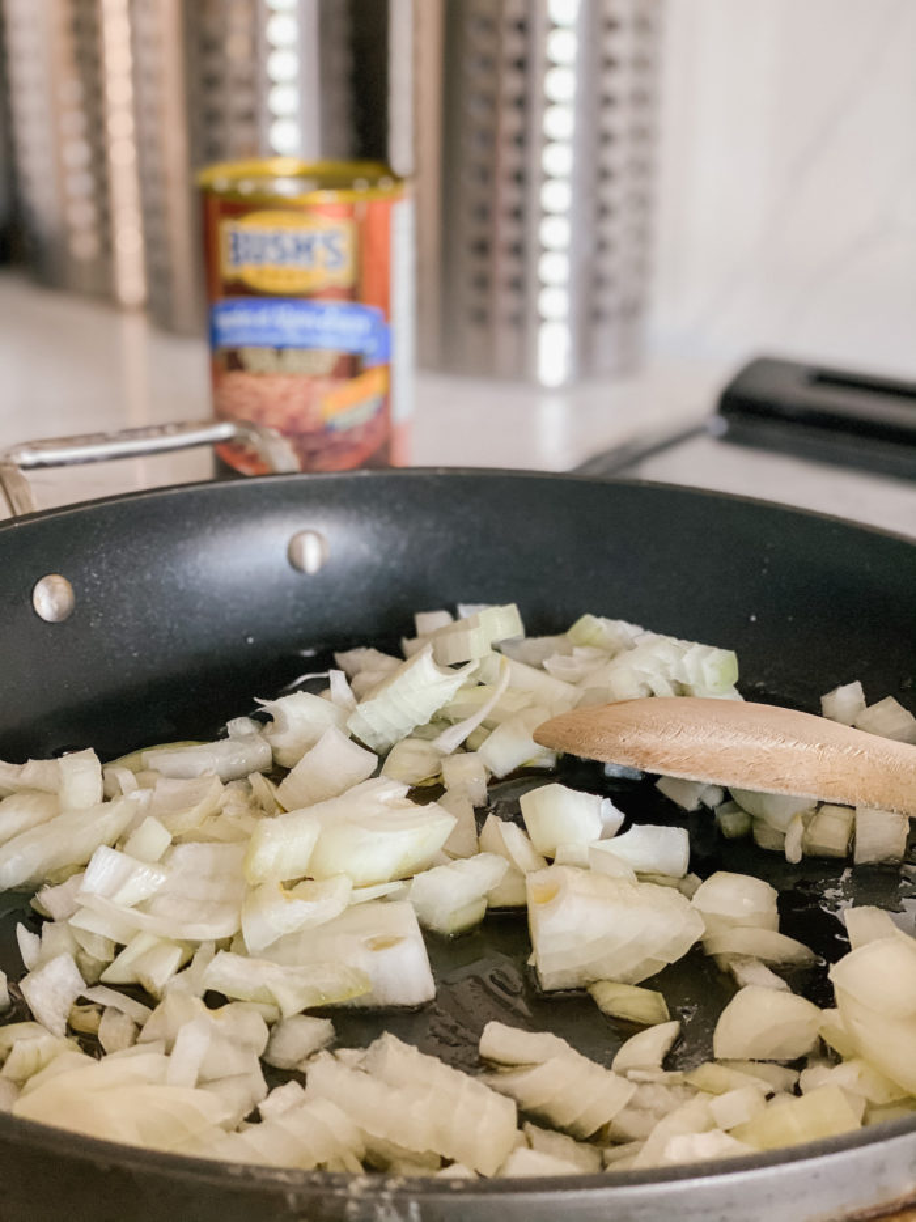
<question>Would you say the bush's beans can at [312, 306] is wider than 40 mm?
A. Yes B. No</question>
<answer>A.</answer>
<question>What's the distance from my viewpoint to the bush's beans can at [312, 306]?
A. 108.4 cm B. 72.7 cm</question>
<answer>B.</answer>
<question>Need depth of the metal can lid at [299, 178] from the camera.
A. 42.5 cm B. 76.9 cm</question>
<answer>B.</answer>
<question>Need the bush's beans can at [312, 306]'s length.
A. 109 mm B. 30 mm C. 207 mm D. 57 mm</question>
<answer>A.</answer>
